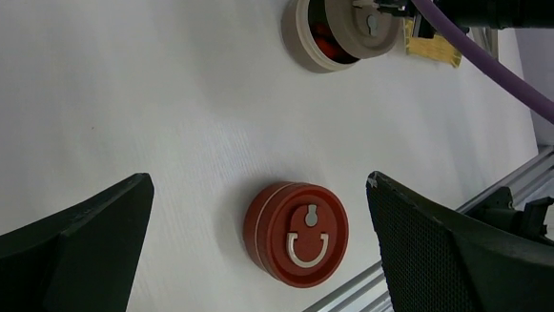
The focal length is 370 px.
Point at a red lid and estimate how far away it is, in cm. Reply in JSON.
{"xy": [297, 223], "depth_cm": 41.2}
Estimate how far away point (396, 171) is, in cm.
57.6
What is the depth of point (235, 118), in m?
0.446
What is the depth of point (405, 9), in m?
0.305
